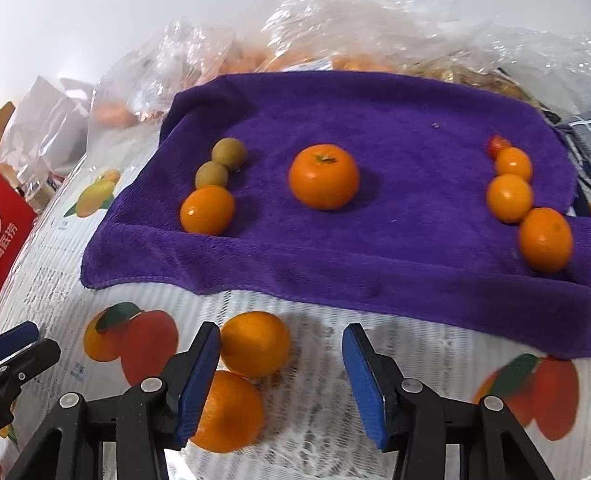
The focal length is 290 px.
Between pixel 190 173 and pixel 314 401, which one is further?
pixel 190 173

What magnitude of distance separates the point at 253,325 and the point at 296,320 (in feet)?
0.111

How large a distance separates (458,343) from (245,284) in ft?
0.393

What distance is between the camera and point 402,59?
24.2cm

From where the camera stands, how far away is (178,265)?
0.505ft

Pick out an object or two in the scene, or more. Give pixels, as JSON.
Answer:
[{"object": "purple towel", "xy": [416, 255]}]

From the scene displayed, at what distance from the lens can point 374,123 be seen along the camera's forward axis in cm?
23.4

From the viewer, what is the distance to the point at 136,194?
0.582ft

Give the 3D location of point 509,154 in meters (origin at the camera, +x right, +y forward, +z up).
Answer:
(0.157, 0.163, 0.064)

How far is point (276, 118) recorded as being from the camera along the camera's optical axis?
0.849 feet

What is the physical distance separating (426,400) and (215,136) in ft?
0.832

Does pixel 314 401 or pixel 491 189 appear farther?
pixel 491 189

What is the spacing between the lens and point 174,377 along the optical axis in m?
0.074

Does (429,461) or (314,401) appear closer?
(429,461)

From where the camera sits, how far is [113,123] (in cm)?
32.8

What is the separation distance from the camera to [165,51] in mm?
271

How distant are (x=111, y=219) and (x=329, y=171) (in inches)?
5.57

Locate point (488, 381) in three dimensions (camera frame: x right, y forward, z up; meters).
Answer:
(0.100, 0.111, -0.070)
